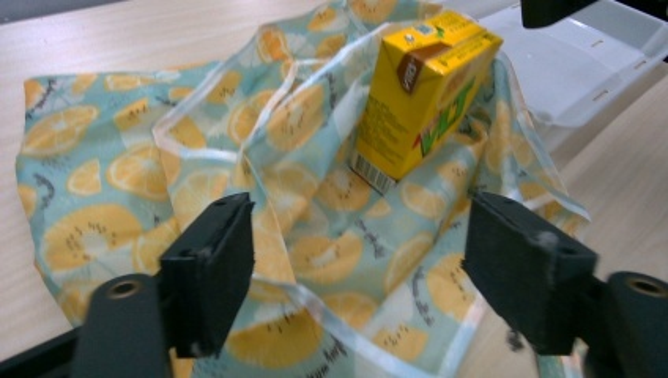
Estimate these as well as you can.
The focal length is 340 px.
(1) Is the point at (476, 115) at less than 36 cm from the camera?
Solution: Yes.
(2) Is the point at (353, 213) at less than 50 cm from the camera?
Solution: Yes.
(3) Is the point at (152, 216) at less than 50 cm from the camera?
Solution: Yes.
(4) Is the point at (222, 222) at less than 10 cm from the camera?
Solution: Yes.
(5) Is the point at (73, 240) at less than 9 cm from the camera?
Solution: No.
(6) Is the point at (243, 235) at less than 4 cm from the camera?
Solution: No.
